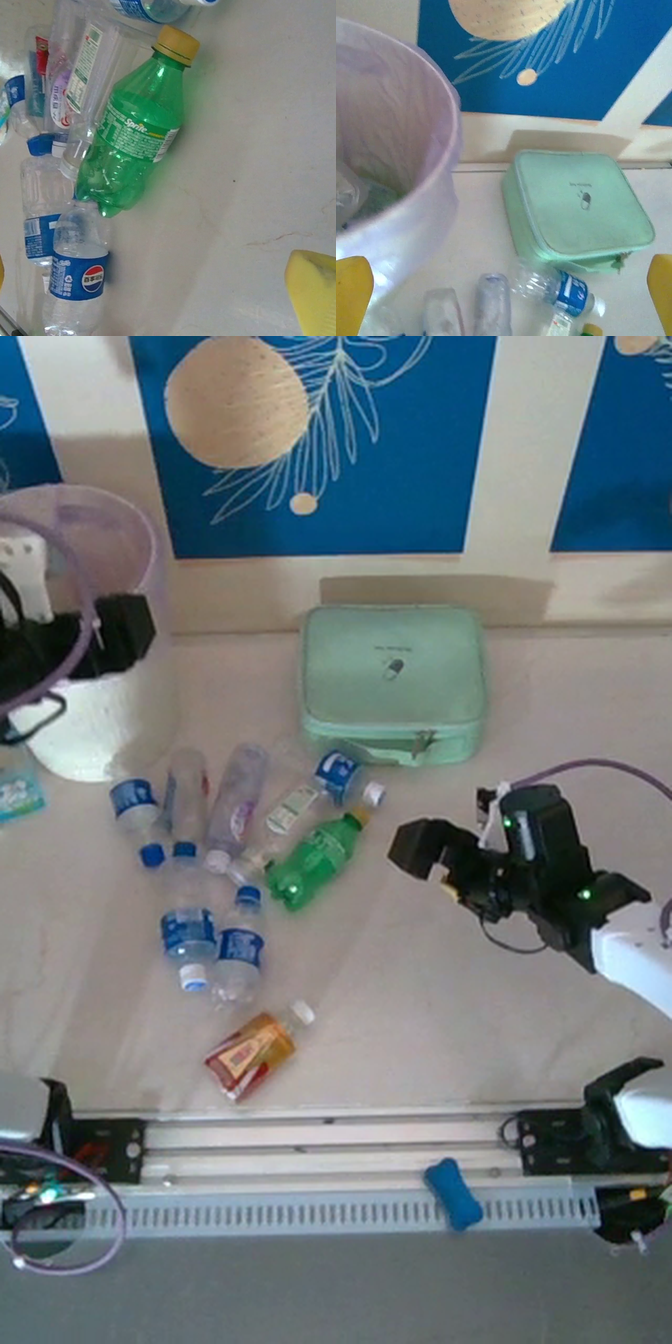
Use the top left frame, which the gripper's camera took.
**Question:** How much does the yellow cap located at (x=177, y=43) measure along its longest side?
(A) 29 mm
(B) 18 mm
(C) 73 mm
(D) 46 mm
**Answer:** A

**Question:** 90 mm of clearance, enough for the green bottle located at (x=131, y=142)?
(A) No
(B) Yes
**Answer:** B

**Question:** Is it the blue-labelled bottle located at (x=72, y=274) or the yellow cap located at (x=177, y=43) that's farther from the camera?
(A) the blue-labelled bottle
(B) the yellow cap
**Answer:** A

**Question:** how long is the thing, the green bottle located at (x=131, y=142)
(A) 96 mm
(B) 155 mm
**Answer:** B

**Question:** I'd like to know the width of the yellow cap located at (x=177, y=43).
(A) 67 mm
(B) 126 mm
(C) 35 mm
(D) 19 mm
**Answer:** D

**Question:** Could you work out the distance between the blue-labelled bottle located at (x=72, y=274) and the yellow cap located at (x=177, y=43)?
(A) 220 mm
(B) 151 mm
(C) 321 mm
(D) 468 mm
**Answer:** A

